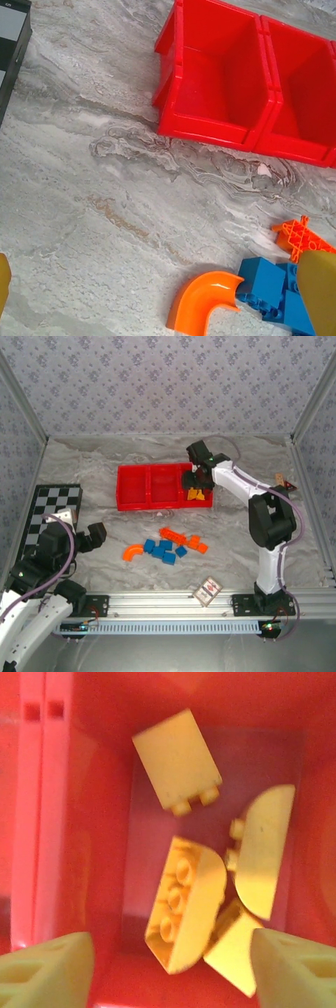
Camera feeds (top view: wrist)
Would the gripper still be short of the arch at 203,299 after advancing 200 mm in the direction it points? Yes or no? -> no
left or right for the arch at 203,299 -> right
